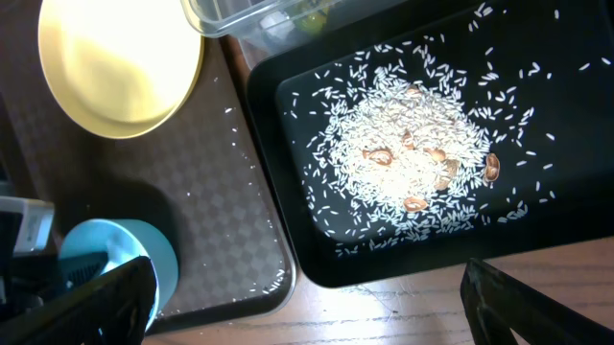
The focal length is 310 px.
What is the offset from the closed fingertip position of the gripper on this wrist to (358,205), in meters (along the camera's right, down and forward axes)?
(0.047, -0.005, 0.175)

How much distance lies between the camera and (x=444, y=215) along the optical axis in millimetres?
253

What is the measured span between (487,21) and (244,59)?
198 mm

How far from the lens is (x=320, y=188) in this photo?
0.908 ft

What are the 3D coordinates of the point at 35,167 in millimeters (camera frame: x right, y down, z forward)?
(-312, -5, 357)

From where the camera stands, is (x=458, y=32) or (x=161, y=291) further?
(x=161, y=291)

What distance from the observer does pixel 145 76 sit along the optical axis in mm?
306

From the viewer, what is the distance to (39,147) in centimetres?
35.2

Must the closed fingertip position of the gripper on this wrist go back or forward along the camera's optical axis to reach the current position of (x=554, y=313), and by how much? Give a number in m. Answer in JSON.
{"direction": "back", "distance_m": 0.032}

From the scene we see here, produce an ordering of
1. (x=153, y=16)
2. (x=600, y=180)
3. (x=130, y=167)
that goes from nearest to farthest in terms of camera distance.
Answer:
(x=600, y=180)
(x=153, y=16)
(x=130, y=167)

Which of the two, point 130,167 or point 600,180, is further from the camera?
point 130,167

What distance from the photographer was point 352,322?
287 millimetres

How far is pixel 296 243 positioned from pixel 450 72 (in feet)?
0.600

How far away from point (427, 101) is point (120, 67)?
29.5 centimetres

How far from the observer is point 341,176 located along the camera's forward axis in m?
0.271

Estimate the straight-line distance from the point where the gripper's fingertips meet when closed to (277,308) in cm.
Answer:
21.7

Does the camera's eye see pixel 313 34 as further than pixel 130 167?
No

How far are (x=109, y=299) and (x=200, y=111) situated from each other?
24.4 centimetres

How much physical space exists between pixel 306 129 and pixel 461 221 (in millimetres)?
149

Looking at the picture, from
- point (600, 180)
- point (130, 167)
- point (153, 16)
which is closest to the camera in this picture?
point (600, 180)

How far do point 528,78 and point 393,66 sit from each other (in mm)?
97

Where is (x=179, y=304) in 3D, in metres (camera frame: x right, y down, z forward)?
(-0.133, 0.142, 0.331)

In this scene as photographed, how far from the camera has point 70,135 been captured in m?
0.339

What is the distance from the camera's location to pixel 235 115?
0.944 feet

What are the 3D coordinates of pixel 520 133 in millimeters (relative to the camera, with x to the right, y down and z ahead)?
(163, -28, 232)

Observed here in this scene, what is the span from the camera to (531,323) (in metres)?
0.067

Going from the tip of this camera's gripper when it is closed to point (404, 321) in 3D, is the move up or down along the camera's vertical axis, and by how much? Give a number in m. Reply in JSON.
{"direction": "down", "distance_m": 0.099}
